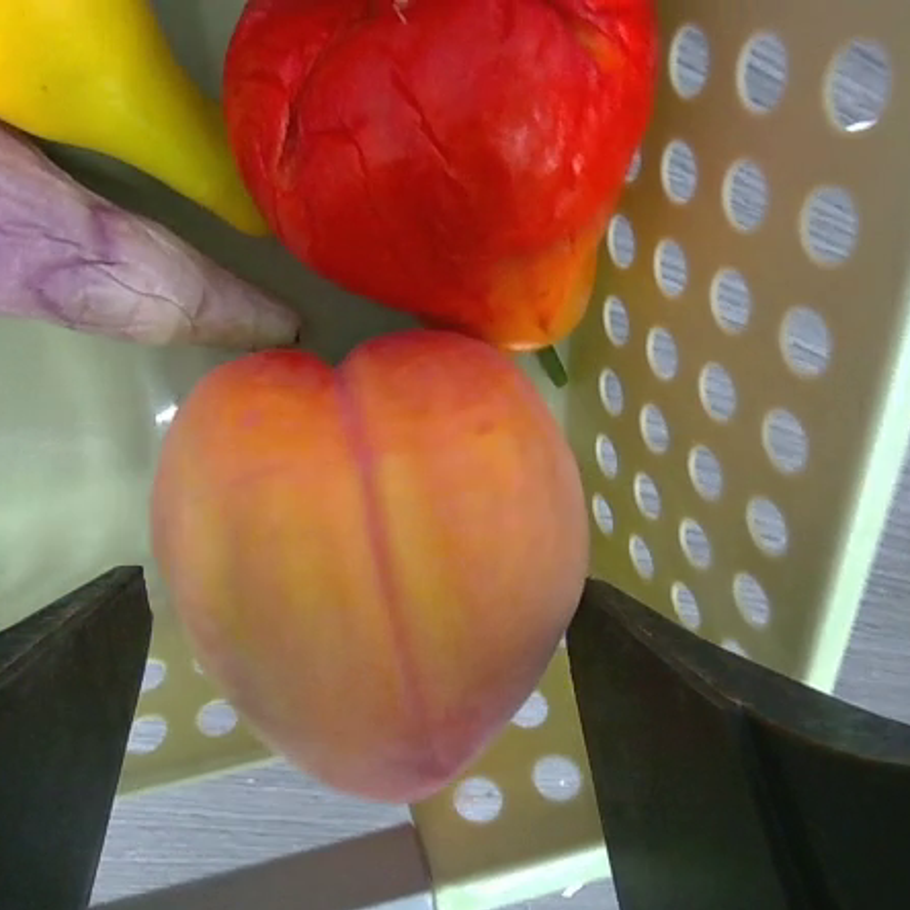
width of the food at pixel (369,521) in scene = 6.2 cm
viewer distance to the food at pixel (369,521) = 10.9 cm
